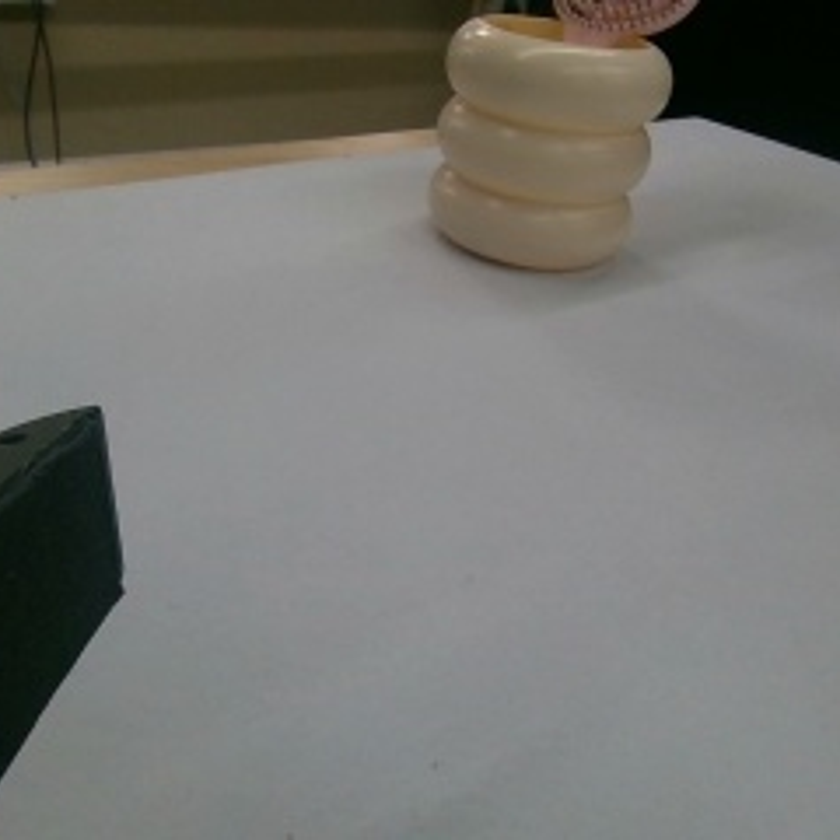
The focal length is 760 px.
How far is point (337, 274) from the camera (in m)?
0.344
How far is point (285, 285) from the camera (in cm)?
33.0
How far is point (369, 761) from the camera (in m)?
0.155
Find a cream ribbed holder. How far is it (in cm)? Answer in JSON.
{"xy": [551, 110], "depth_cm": 32.2}
